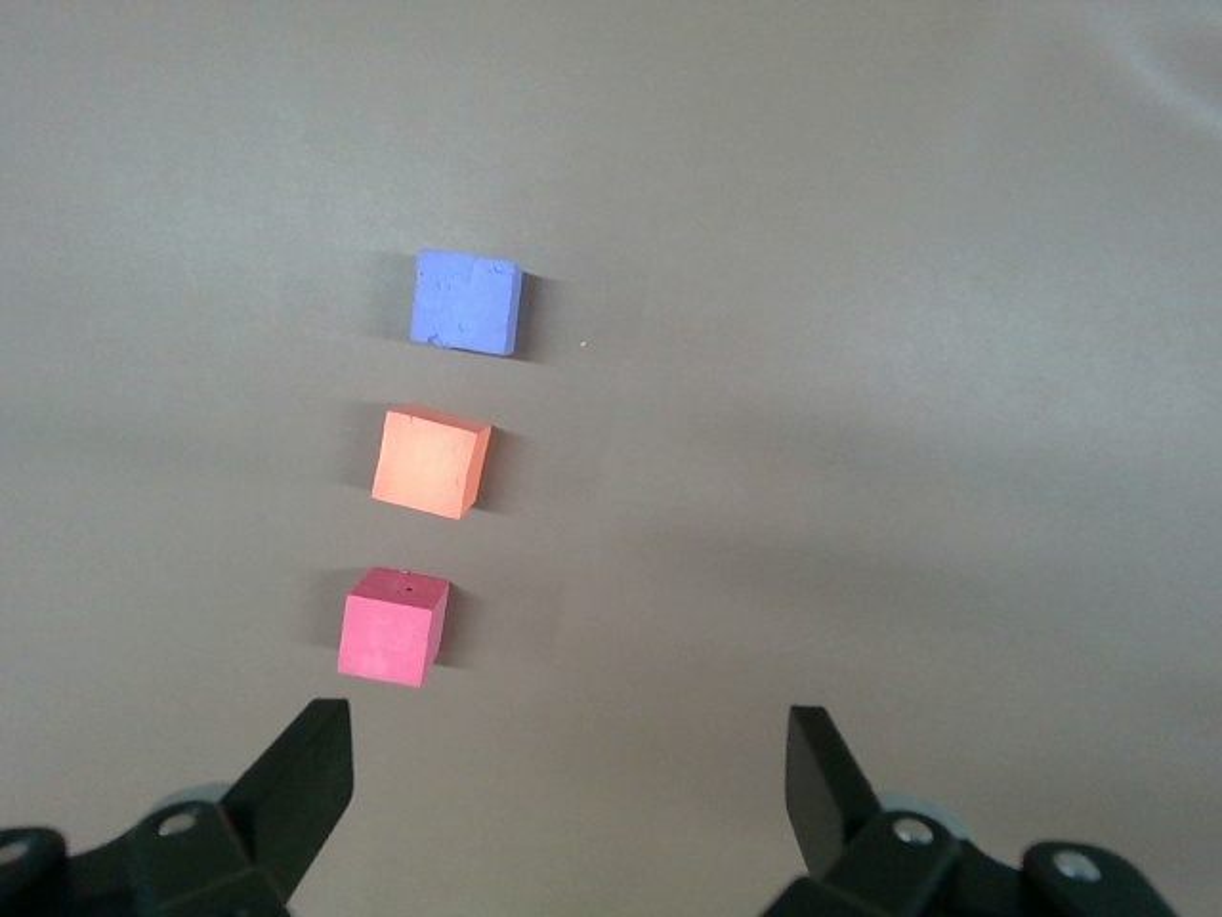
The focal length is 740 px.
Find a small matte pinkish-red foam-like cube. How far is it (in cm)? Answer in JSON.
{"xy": [396, 606], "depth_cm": 51.0}
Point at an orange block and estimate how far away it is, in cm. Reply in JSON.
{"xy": [430, 463], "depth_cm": 49.4}
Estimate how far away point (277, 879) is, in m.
0.126
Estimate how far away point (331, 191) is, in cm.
51.2
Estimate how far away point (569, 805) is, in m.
0.604
